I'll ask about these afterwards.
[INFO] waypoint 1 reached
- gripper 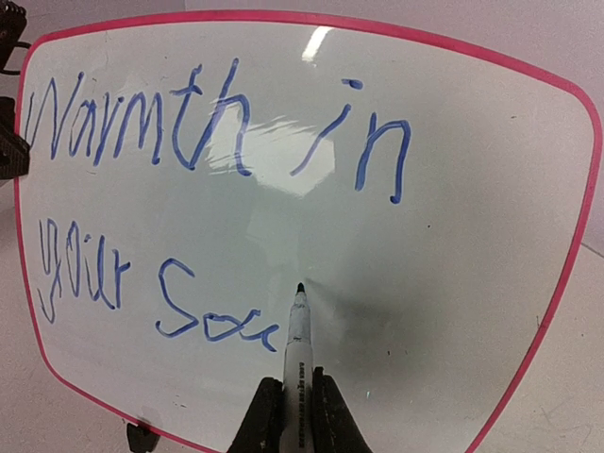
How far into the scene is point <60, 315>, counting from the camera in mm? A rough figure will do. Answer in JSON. {"value_mm": 193}
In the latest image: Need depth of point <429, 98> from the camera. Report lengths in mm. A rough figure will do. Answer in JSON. {"value_mm": 118}
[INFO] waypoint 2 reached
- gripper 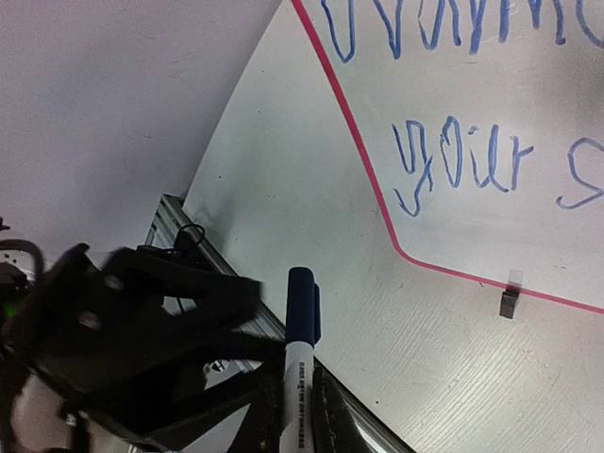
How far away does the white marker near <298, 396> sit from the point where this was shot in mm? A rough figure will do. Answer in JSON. {"value_mm": 87}
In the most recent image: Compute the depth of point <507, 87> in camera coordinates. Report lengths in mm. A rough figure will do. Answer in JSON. {"value_mm": 121}
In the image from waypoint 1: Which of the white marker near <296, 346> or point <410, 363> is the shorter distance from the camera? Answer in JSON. {"value": "white marker near <296, 346>"}
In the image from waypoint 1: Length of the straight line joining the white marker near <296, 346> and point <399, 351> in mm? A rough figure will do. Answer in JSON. {"value_mm": 68}
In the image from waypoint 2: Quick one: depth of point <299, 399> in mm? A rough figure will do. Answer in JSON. {"value_mm": 86}
